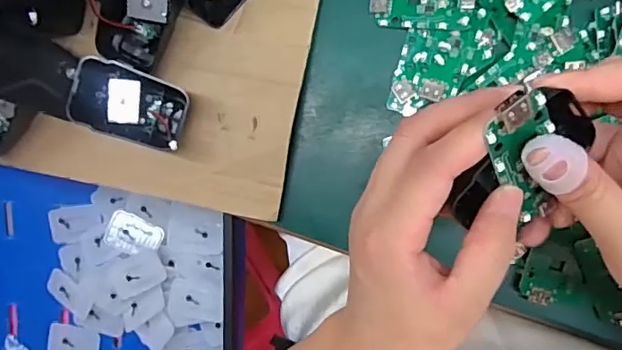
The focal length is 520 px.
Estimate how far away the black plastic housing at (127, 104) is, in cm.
34.3
